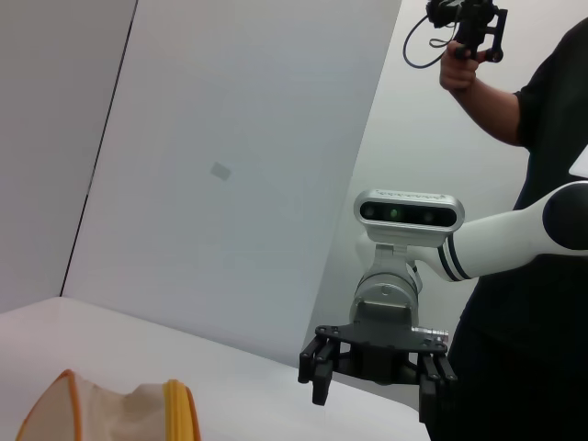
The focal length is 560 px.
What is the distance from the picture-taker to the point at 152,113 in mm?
894

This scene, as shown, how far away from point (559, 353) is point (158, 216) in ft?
2.027

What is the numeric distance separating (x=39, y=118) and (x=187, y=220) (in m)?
0.273

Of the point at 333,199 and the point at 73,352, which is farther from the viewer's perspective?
the point at 333,199

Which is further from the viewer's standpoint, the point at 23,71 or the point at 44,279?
the point at 44,279

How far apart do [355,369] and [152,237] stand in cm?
56.4

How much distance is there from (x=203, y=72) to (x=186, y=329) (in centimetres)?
41.2

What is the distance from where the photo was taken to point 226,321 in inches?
35.59

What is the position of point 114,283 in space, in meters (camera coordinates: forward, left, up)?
(0.917, 0.283, -0.099)

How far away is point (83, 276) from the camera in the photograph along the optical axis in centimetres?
92.1

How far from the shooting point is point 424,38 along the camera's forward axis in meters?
1.404

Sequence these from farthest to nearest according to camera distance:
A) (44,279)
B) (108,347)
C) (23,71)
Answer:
(44,279)
(108,347)
(23,71)

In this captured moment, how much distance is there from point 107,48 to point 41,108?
17.2 cm

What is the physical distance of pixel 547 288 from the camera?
2.544ft

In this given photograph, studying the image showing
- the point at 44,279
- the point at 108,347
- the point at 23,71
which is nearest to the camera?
the point at 23,71

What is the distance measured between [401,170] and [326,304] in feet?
1.275

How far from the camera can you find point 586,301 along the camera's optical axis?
732mm

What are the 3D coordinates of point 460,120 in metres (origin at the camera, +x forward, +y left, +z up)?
(1.366, -0.419, 0.248)

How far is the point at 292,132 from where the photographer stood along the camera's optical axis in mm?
879

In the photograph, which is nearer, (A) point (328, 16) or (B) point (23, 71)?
(B) point (23, 71)

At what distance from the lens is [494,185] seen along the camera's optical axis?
137.0cm

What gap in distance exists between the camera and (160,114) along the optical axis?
893 millimetres

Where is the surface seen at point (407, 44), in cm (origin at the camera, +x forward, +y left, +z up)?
(140.7, -29.9, 44.6)
